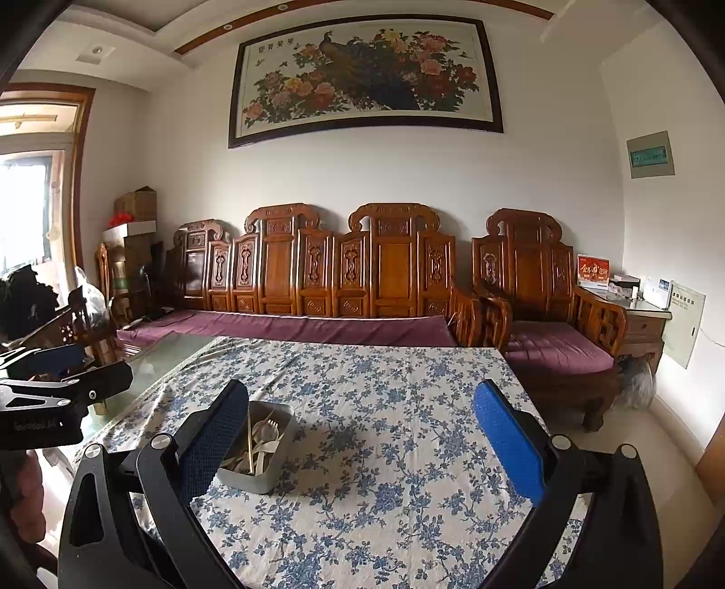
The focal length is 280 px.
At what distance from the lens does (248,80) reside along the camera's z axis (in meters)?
1.38

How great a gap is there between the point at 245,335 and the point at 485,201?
151.1cm

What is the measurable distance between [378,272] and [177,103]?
7.370 ft

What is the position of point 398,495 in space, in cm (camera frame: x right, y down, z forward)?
(6.1, 31.3, 38.2)

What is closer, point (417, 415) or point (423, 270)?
point (417, 415)

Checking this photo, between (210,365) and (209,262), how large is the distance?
3.946 ft

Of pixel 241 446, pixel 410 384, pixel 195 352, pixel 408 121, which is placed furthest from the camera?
pixel 408 121

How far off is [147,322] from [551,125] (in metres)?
2.94

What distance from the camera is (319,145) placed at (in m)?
1.50

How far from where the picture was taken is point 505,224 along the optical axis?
4.630ft

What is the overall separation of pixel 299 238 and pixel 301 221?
0.352 feet

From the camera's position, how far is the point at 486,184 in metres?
1.41

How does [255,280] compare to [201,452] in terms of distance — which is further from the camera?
[255,280]

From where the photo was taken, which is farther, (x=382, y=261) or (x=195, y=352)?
(x=382, y=261)

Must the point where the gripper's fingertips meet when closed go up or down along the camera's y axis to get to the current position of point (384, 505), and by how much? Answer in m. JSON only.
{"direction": "down", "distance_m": 0.283}

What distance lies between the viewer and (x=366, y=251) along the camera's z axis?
5.120ft

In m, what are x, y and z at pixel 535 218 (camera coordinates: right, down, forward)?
(1.032, -0.517, 1.362)

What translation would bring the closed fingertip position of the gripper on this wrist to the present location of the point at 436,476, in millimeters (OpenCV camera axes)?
(132, 265, 285)

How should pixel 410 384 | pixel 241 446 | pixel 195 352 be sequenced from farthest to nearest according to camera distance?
pixel 195 352 → pixel 410 384 → pixel 241 446

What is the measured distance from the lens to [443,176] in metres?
1.45

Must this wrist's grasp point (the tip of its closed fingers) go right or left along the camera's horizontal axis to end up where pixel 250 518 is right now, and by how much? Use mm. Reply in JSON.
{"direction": "left", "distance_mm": 176}

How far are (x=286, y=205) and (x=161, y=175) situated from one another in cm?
128.6

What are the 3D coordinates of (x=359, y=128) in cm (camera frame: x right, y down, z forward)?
(-1.1, -106.8, 143.9)

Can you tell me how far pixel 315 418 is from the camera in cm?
58.7

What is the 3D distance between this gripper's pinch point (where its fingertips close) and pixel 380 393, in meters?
0.58

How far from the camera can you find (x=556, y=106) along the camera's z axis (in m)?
1.14

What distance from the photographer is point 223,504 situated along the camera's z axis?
1.106 ft
